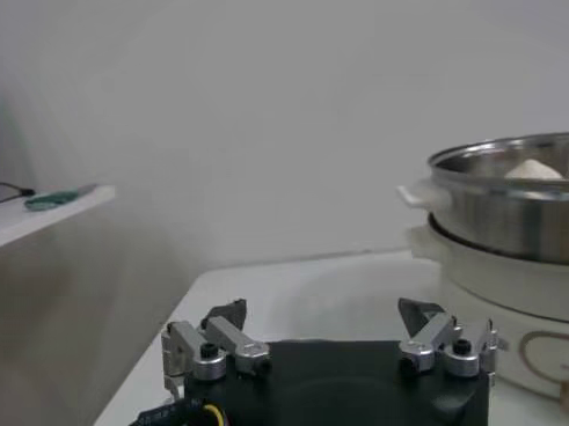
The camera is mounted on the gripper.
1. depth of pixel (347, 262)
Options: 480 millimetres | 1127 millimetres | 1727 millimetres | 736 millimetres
736 millimetres
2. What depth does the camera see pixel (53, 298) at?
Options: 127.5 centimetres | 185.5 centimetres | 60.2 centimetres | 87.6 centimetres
87.6 centimetres
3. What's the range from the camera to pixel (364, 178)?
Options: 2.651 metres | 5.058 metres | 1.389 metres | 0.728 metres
0.728 metres
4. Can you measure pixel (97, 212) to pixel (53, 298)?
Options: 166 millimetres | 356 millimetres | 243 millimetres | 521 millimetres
243 millimetres
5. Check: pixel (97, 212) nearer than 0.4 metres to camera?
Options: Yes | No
No
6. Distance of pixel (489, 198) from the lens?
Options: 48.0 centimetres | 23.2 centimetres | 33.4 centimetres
33.4 centimetres
